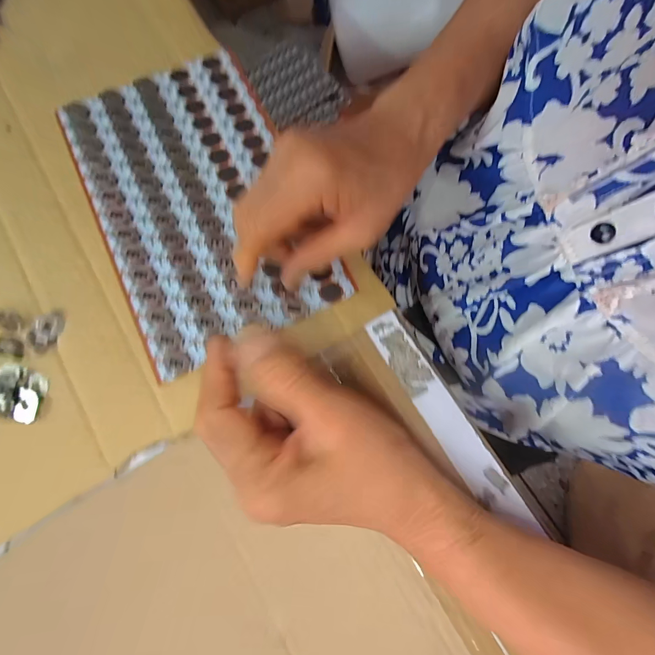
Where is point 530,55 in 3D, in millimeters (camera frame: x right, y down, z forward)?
(120, -161, 200)

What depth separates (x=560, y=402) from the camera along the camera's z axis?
0.715ft

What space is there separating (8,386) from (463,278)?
336 millimetres

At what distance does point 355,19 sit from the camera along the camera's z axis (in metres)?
0.890

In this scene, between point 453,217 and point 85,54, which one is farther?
point 85,54

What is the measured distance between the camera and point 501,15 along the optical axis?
22.9cm

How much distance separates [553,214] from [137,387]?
0.289 m

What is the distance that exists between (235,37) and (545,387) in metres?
1.701

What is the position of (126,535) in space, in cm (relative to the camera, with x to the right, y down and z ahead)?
(-17.1, 17.7, 28.8)

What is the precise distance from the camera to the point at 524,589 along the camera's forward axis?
0.155 meters

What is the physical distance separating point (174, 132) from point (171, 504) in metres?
0.327

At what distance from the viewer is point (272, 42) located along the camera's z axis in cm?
140.4

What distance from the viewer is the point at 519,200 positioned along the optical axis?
8.51 inches

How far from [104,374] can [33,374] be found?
0.046 m

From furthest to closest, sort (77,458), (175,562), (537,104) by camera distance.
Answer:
(175,562), (77,458), (537,104)

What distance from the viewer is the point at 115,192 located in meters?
0.262

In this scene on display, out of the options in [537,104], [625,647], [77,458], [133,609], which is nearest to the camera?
[625,647]

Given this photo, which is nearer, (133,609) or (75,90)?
(133,609)

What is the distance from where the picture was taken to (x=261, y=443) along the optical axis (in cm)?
15.9

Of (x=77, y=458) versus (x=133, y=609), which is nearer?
(x=77, y=458)

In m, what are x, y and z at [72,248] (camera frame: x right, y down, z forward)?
(-0.196, -0.061, 0.260)

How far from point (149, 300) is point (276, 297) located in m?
0.091

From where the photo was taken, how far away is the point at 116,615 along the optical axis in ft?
0.828
